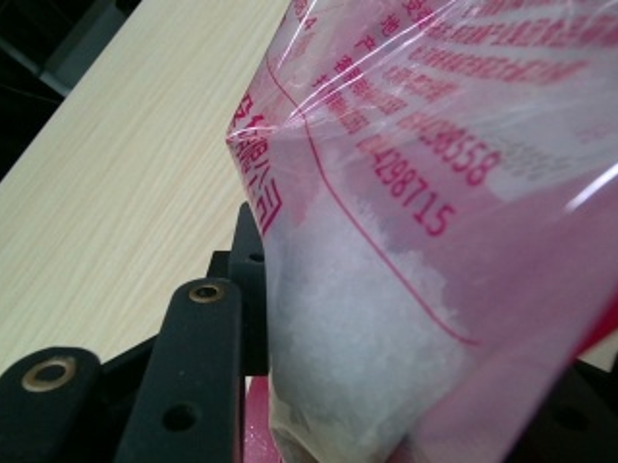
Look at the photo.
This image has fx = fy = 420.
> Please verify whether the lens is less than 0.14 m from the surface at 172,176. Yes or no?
No.
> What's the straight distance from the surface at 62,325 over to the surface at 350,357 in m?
0.249
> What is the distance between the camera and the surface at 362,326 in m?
0.067
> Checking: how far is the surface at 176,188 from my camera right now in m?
0.254
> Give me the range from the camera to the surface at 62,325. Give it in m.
0.253
